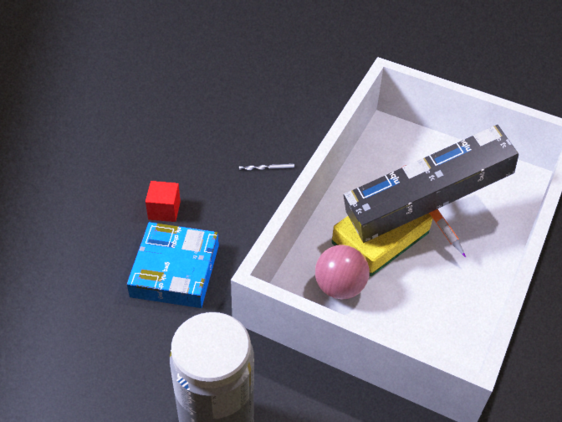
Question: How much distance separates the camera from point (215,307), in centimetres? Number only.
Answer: 82.7

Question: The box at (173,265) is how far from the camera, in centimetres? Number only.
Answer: 83.0

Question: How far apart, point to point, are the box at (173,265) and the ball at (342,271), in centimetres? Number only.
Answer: 17.8

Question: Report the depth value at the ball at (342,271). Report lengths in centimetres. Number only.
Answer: 79.5

